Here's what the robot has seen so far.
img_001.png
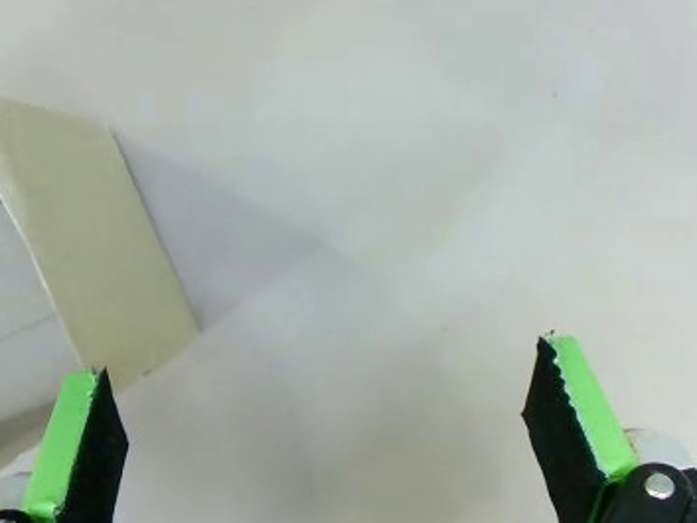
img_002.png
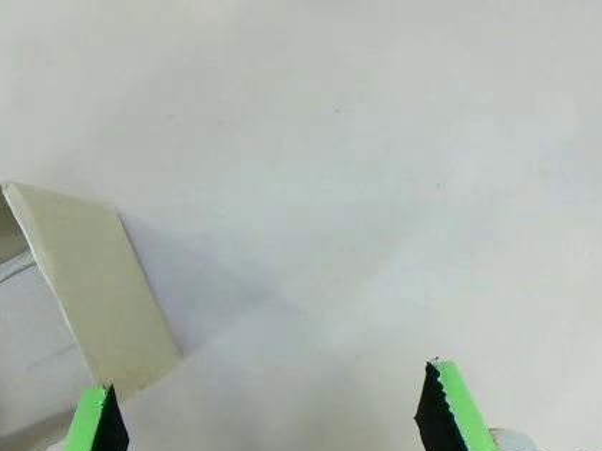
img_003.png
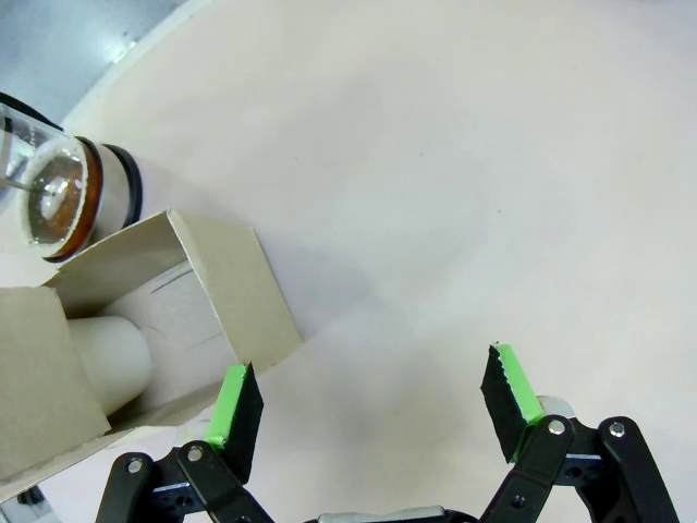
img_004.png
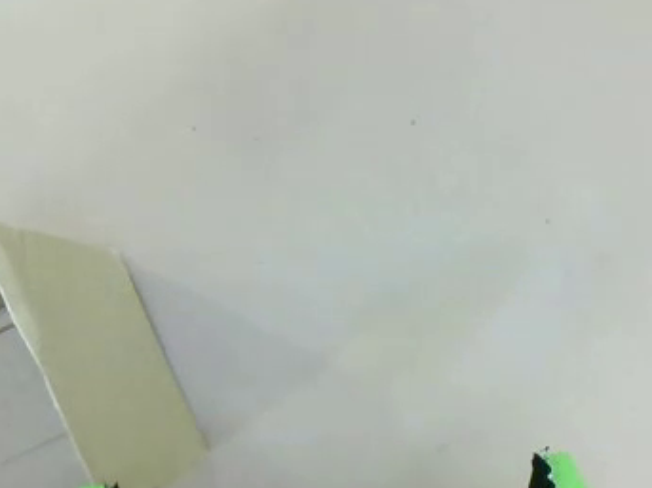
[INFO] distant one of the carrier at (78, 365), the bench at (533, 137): The bench.
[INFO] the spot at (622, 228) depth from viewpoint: 9 inches.
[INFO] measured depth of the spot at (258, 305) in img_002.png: 9 inches.
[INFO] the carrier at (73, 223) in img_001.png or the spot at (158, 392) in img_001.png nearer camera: The carrier at (73, 223) in img_001.png.
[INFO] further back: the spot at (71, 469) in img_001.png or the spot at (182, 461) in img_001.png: The spot at (182, 461) in img_001.png.
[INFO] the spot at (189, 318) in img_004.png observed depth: 10 inches.
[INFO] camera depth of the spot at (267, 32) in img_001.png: 9 inches.
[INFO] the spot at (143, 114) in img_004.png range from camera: 10 inches.
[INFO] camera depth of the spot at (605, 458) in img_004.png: 9 inches.
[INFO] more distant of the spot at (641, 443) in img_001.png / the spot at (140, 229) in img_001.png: The spot at (140, 229) in img_001.png.
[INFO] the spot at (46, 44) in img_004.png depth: 10 inches.
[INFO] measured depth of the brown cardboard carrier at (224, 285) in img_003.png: 7 inches.
